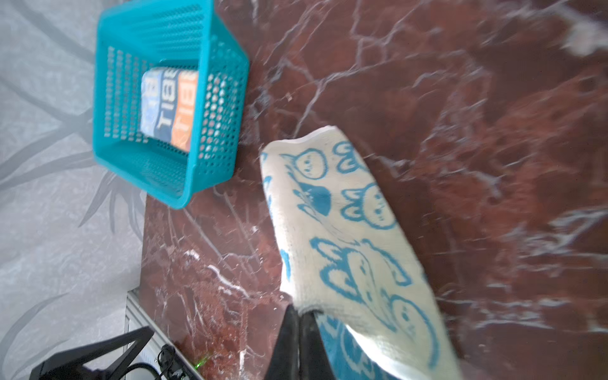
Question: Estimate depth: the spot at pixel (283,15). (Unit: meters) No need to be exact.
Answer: 0.31 meters

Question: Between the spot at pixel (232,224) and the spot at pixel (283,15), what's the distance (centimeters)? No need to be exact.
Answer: 32 centimeters

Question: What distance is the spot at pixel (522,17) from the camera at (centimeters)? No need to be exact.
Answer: 19 centimeters

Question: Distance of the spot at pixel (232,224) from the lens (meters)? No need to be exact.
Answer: 0.39 meters

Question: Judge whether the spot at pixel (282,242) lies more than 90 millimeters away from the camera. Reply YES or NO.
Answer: YES

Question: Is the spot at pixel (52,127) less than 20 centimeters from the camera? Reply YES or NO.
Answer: NO

